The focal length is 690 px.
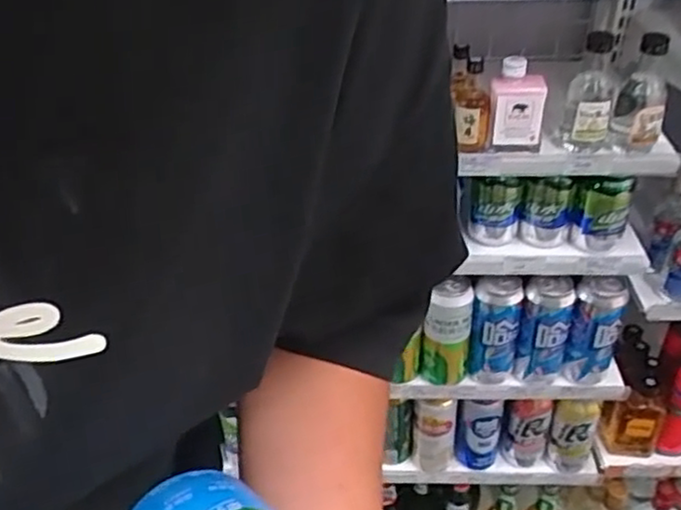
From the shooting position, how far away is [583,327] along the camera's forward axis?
0.932 meters

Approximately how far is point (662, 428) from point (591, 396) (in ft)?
0.606

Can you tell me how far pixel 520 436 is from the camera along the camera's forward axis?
1.092 metres

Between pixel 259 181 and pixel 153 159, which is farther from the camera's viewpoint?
pixel 259 181

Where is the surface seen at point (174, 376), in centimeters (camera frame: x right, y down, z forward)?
(-6.0, 4.4, 25.2)

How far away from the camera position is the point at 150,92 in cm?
20.7

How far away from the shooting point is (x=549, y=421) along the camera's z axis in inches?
41.66

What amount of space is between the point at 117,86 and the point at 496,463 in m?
1.057

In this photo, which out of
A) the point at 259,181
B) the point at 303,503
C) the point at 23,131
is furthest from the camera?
the point at 303,503

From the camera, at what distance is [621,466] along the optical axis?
109.4 cm

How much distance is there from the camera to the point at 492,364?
98.3 cm

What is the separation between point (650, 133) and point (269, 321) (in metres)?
0.647

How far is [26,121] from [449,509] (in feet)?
3.690

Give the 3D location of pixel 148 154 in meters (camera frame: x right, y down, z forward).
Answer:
(-0.059, -0.031, 0.212)

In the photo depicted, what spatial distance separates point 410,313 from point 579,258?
1.755ft

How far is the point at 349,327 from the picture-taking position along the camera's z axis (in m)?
0.356

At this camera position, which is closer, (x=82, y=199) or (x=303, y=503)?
(x=82, y=199)

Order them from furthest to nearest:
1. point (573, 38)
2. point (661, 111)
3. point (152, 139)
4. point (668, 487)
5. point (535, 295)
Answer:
point (668, 487)
point (573, 38)
point (535, 295)
point (661, 111)
point (152, 139)

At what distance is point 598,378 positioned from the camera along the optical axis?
95.7 cm

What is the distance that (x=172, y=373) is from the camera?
0.250 meters

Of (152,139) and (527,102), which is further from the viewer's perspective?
(527,102)

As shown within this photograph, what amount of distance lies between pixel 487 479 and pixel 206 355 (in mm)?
979

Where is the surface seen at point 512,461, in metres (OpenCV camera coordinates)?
(0.277, 0.333, 1.117)
